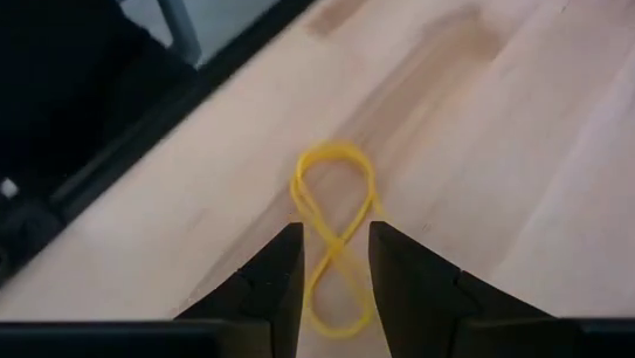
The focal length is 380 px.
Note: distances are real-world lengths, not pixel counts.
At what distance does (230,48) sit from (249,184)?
0.084m

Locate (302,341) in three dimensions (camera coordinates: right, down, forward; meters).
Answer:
(-0.005, 0.052, 0.122)

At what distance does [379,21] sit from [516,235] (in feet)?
0.405

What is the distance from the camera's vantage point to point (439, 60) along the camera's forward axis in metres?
0.175

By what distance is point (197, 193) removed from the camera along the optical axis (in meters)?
0.156

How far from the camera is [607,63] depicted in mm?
160

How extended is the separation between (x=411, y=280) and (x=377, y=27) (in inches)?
5.96

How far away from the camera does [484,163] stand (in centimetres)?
14.5

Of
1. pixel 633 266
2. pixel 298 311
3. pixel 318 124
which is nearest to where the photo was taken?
pixel 298 311

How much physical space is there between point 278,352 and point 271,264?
0.057ft

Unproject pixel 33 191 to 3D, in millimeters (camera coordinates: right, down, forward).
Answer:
(-120, 5, 157)

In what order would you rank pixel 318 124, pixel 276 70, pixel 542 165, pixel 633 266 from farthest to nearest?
pixel 276 70
pixel 318 124
pixel 542 165
pixel 633 266

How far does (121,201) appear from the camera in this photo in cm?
15.9

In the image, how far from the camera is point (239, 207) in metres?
0.150

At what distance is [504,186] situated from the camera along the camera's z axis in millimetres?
139

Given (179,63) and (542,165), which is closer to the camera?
(542,165)

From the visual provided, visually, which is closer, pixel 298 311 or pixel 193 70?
pixel 298 311

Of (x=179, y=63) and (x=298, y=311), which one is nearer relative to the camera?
(x=298, y=311)

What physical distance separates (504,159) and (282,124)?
90 millimetres

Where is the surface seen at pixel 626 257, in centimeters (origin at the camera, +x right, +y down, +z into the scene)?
(9.7, 2.5, 12.1)

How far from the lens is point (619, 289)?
11.7 cm

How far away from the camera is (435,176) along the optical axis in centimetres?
14.5

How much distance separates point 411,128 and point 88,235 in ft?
0.456
